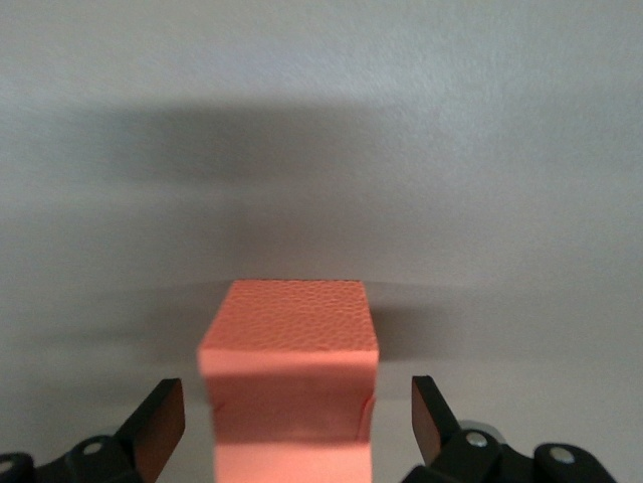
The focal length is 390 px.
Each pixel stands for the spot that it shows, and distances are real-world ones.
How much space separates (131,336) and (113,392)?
0.034 metres

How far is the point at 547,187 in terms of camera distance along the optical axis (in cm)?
15.6

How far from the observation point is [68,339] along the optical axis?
0.580ft

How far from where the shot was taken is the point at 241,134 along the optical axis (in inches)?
5.93

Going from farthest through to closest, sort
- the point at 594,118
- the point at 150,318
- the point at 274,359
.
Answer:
1. the point at 150,318
2. the point at 594,118
3. the point at 274,359

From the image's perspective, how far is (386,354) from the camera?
7.10 inches

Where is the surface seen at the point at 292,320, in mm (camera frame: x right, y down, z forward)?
(-12, 29, 144)

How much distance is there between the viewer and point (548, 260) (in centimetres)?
16.5

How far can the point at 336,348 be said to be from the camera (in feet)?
0.421

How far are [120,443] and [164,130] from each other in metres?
0.109

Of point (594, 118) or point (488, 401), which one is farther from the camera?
point (488, 401)

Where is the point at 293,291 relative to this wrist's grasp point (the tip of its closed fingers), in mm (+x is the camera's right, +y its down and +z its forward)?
(-2, -39, 1)

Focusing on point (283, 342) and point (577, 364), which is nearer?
point (283, 342)

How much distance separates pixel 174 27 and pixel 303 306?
11.4cm

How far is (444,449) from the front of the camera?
10.3cm

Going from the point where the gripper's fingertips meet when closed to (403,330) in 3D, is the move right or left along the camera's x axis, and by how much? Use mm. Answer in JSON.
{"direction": "right", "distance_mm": 47}

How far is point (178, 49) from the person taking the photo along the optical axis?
0.142 meters

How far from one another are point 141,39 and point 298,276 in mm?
109

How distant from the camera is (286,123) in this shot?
5.88 inches

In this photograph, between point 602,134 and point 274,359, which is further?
point 602,134

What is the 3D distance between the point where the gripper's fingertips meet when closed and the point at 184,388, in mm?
61

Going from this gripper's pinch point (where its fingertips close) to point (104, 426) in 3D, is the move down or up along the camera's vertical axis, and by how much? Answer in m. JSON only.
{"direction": "down", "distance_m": 0.031}

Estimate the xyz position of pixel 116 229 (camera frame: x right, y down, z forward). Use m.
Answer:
(-0.087, -0.005, 0.162)

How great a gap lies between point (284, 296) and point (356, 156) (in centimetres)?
6.3

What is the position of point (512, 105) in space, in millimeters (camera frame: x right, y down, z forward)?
(72, -52, 147)

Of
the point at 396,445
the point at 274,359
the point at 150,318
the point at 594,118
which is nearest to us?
the point at 274,359

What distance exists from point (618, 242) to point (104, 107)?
0.215 metres
